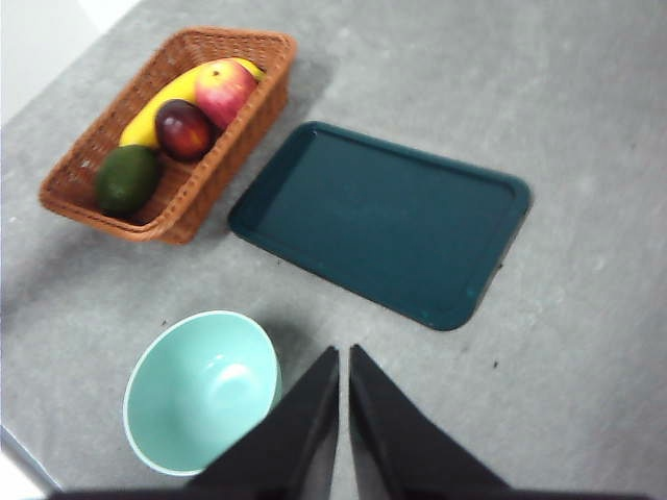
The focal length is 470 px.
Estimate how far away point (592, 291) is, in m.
0.368
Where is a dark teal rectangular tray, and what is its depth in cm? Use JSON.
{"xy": [409, 228], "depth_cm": 43.3}
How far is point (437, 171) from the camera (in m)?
0.461
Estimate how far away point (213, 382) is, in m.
0.394
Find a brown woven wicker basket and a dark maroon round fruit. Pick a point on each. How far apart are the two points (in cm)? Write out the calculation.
Brown woven wicker basket: pixel (183, 198), depth ≈ 43.8 cm
Dark maroon round fruit: pixel (186, 134), depth ≈ 50.4 cm
Difference across the image ≈ 7.7 cm
Depth difference = 50.4 - 43.8 = 6.6 cm
Distance = √(difference across the image² + depth difference²) = √(7.7² + 6.6²) = 10.1 cm
